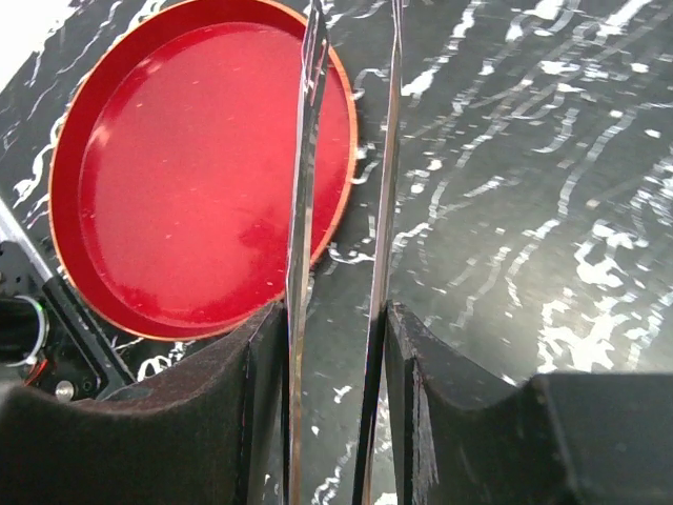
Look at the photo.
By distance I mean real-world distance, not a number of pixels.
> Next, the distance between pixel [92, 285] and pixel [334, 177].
0.242 m
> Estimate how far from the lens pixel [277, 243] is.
0.372 m
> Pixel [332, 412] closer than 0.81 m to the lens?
yes
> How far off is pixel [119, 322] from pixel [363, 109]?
0.269 m
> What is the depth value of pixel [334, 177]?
0.364 m
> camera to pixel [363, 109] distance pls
0.370 m
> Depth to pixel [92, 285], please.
0.417 m
